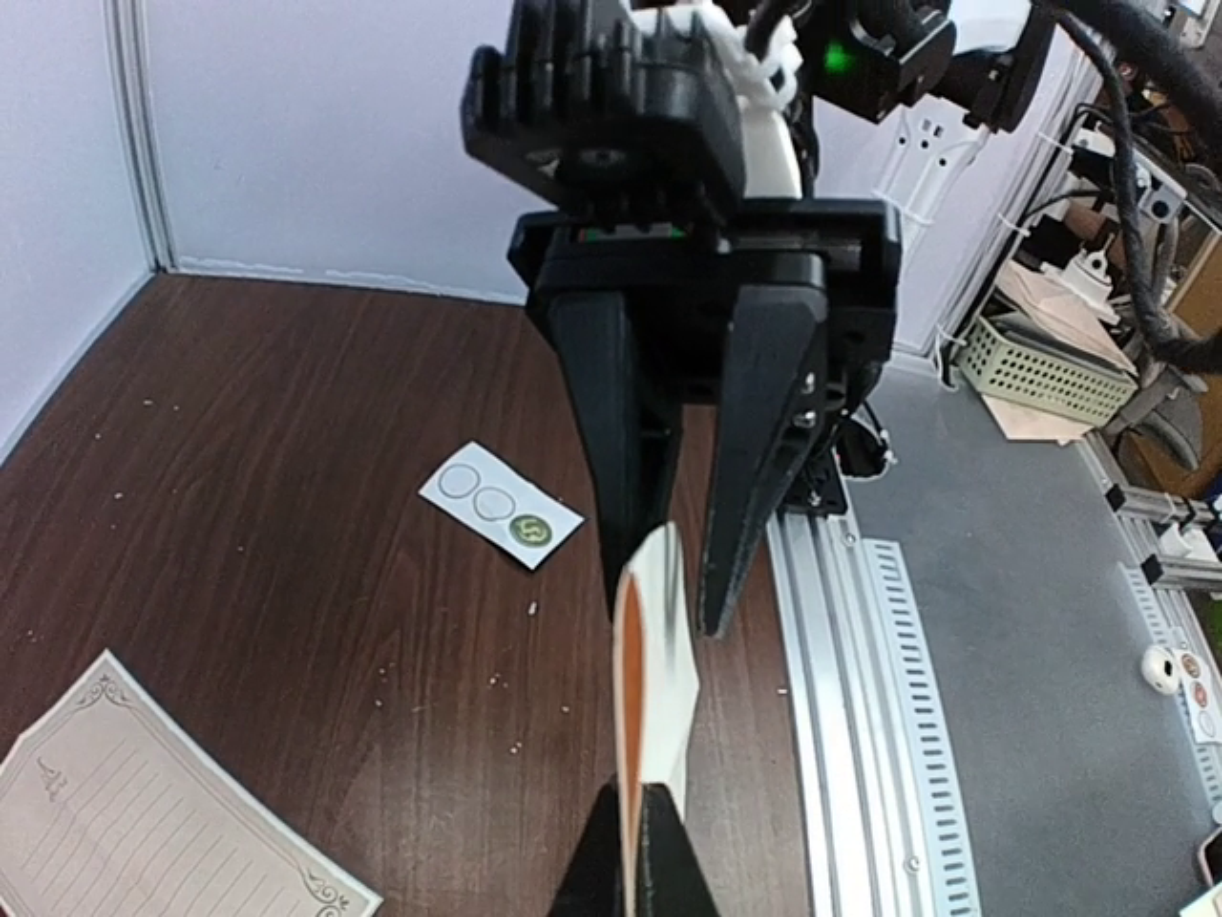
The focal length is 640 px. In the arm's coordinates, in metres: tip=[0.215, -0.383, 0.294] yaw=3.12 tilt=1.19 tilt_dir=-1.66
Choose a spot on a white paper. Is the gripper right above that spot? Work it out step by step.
White paper: pixel (478, 488)
Going straight down, the gripper lands: below the picture
Offset right in the picture ~ -0.078 m
Offset up in the picture ~ 0.306 m
Picture right, in the arm's axes = (cos(yaw), sin(yaw)) = (cos(3.12), sin(3.12)) = (-1.000, 0.022)
Picture up, in the arm's axes = (-sin(yaw), cos(yaw)) = (-0.022, -1.000)
Move = offset right * picture right + offset up * picture up = -0.078 * (-1.000, 0.022) + 0.306 * (-0.022, -1.000) = (0.071, -0.308) m
Goal = tip + move = (0.215, -0.383) + (0.071, -0.308) = (0.286, -0.691) m
Length of the move = sqrt(0.071**2 + (-0.308)**2) = 0.316 m
Lined up (within 0.02 m)? 0.316 >= 0.02, so no
